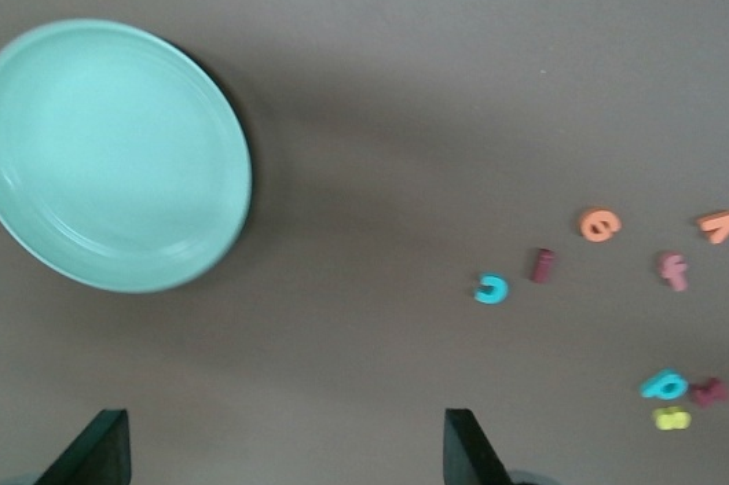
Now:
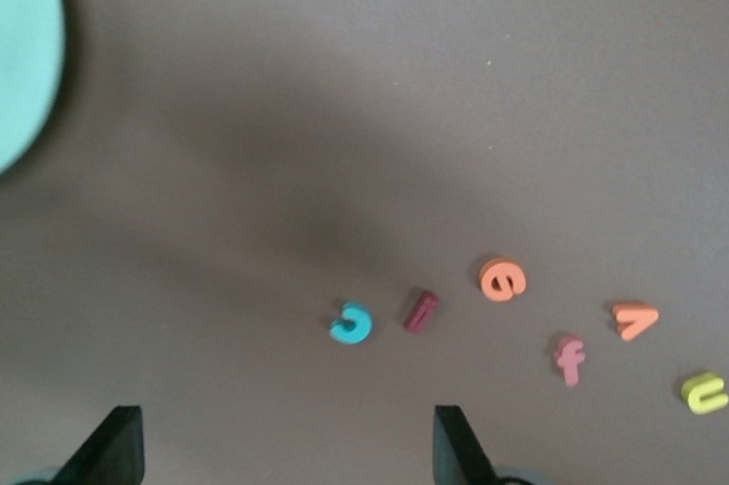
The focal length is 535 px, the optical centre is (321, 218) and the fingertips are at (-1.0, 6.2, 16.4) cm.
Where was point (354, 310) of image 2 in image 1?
[489, 278]
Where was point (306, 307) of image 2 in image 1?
[451, 284]
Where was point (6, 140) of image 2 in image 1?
[227, 225]
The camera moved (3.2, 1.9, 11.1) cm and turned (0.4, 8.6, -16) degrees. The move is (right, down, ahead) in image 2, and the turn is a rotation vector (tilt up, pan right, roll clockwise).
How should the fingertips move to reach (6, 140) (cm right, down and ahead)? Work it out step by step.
Match in image 1: (227, 225)
Lens distortion: small
Without the rotation = (227, 225) rotated by (-0.4, -8.6, 16) degrees = (144, 190)
Shift in x = 144 - 6 = 138 px
Pixels from centre = 144 - 321 = -177 px
Depth = (focal length * move right - pixels from centre * move ahead) / shift = (535 * 3.2 - (-177) * 11.1) / 138 = (1712 - (-1964.7)) / 138 = 3676.7 / 138 = 26.6 cm
Right of the camera ≈ -15.9 cm
Down from the camera ≈ -3.9 cm
From the fingertips = (right, down, depth) - fingertips = (-15.9, -3.9, 26.6) - (-1.0, 6.2, 16.4) = (-14.9, -10.1, 10.2) cm
Would closing now pinch that exact spot? no
